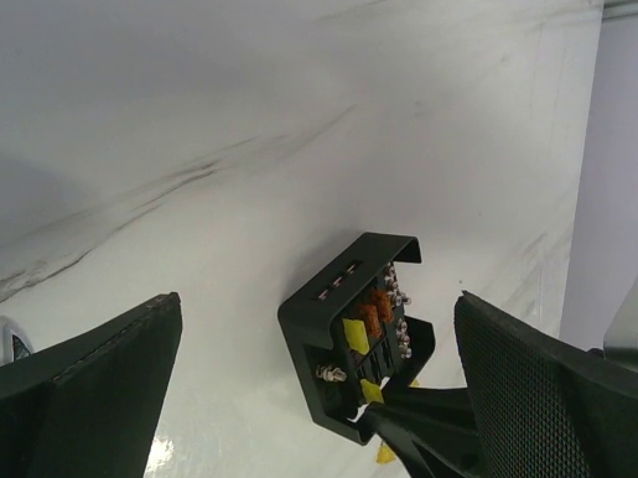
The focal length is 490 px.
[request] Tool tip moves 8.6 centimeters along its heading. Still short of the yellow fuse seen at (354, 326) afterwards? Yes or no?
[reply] no
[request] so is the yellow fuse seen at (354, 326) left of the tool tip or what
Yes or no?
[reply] no
